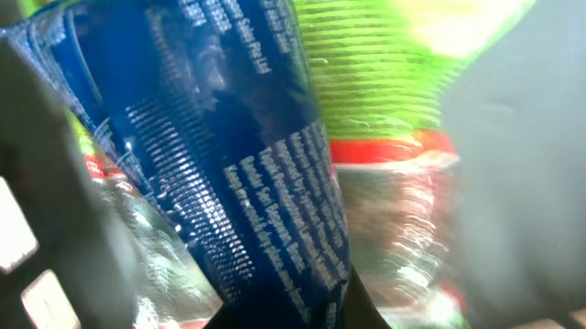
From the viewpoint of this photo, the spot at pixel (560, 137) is 5.3 inches away.
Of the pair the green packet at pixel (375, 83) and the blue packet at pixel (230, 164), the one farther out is the green packet.
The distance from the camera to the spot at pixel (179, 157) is 2.4 inches.
